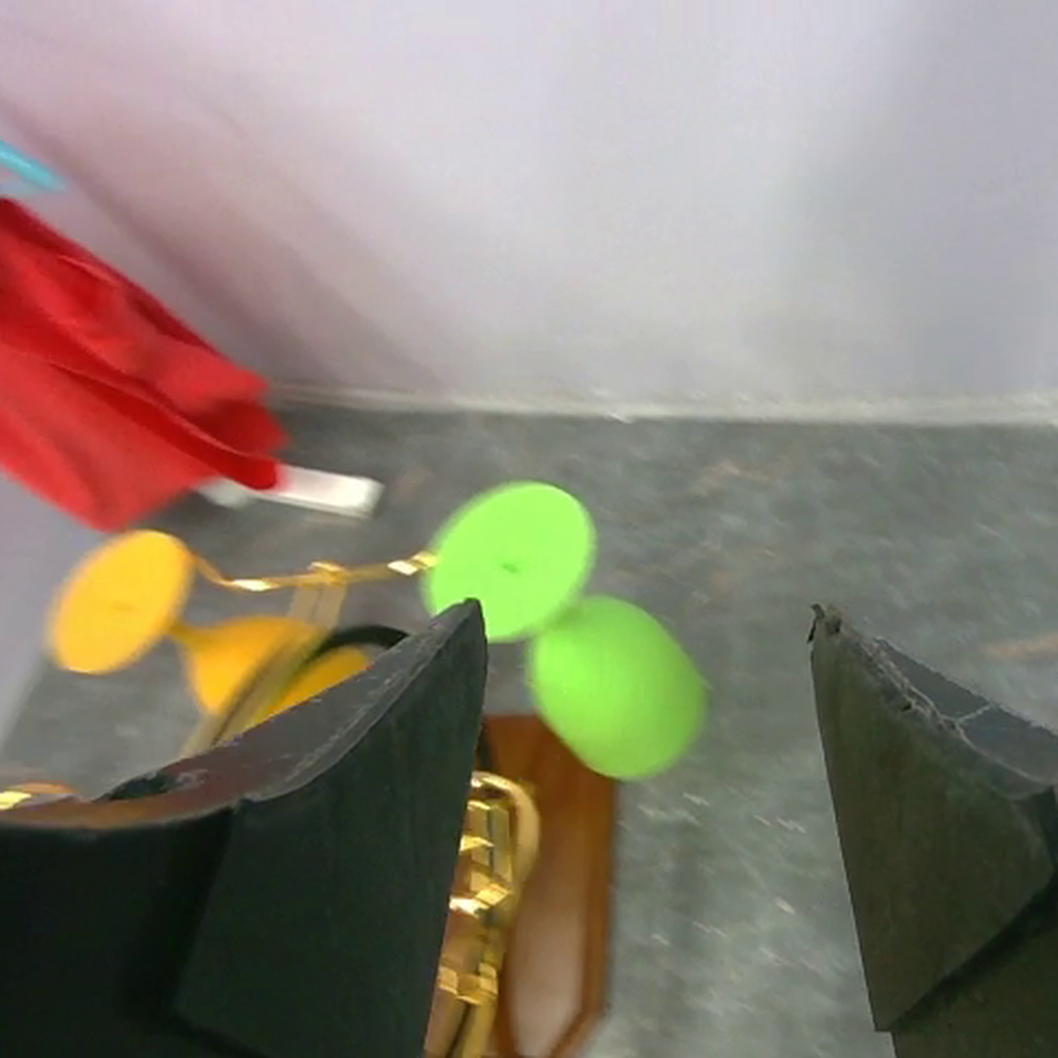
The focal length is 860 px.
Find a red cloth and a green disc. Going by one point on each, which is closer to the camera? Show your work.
Red cloth: pixel (87, 391), depth: about 55.9 cm
Green disc: pixel (620, 693), depth: about 41.7 cm
Compare the depths: 41.7 < 55.9
Answer: green disc
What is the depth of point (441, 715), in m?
0.117
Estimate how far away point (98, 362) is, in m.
0.544
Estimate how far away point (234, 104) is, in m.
0.514
